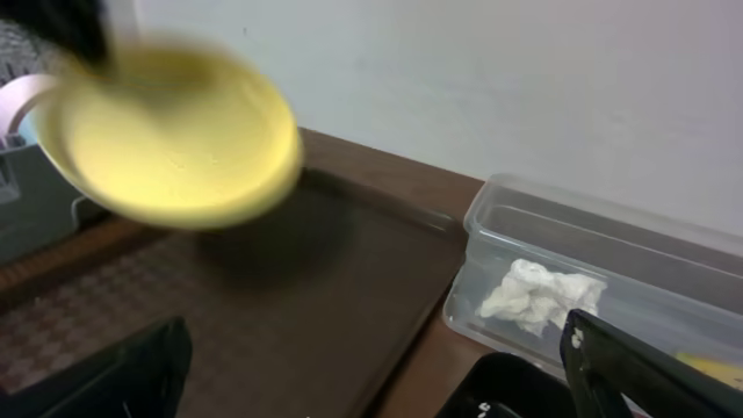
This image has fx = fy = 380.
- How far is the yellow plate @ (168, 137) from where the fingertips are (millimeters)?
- 277 mm.
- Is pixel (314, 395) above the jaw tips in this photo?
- No.
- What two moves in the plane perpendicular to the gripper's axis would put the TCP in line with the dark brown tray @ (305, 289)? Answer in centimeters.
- 6.0 cm left / 14.5 cm down.
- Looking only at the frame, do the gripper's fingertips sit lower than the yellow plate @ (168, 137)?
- Yes.
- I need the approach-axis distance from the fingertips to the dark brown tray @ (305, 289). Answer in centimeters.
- 21.6 cm.
